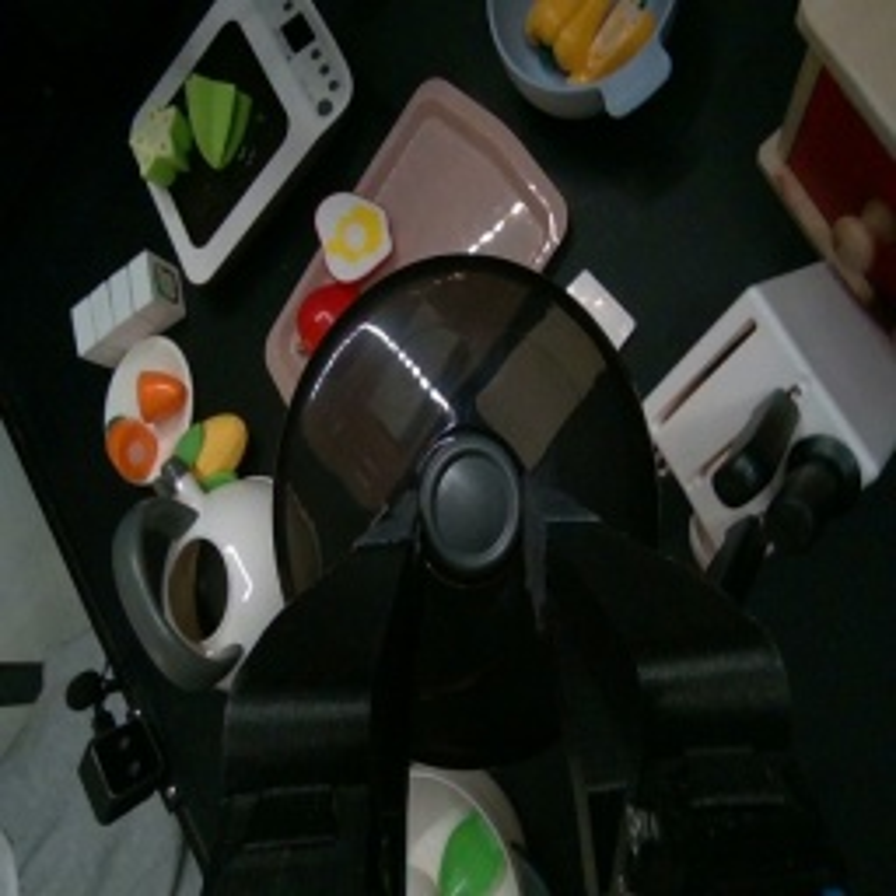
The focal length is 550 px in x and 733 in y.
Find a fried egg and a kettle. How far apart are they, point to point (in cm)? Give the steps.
Fried egg: pixel (355, 236), depth: about 40.5 cm
Kettle: pixel (211, 565), depth: about 38.0 cm
Gap in the image plane: about 20.2 cm
Depth gap = 40.5 - 38.0 = 2.5 cm
Distance = sqrt(gap in the image plane^2 + depth gap^2) = sqrt(20.2^2 + 2.5^2) = 20.4 cm
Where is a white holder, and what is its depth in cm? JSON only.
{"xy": [733, 400], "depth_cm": 23.5}
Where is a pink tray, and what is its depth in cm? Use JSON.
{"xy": [439, 180], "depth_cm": 41.3}
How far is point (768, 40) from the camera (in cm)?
34.4
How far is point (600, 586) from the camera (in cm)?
9.1
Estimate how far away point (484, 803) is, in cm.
31.2
